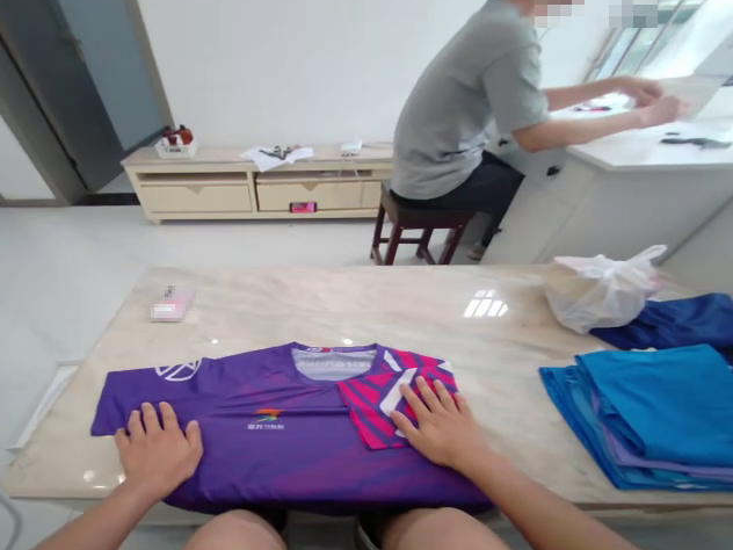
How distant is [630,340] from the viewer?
75.3 centimetres

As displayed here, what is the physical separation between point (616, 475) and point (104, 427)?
741 millimetres

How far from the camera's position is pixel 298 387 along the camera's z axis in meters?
0.571

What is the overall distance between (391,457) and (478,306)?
1.625 ft

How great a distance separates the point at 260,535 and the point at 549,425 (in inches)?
19.25

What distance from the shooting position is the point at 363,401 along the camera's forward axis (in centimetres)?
55.7

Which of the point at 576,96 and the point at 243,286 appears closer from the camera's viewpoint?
the point at 243,286

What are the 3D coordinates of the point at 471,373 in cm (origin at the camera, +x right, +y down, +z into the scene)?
(18.3, 23.4, 65.2)

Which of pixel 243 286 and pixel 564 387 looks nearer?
pixel 564 387

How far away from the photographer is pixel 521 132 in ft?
3.639

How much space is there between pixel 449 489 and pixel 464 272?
70.2 centimetres

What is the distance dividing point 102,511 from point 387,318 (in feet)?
2.076

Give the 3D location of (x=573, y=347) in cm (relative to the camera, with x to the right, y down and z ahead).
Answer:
(39.2, 19.1, 75.9)

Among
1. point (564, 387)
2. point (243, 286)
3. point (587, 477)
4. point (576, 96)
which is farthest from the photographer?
point (576, 96)

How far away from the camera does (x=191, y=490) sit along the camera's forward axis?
1.275 feet

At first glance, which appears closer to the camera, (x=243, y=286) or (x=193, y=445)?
(x=193, y=445)

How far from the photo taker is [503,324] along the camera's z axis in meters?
0.814

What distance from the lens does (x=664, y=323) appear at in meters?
0.767

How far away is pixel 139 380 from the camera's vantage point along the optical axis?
0.551 m

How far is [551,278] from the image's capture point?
0.812m

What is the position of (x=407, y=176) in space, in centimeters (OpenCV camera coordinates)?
(11.6, -41.5, 134.2)

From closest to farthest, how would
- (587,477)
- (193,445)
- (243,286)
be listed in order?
(193,445), (587,477), (243,286)

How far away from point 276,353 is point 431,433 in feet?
1.044
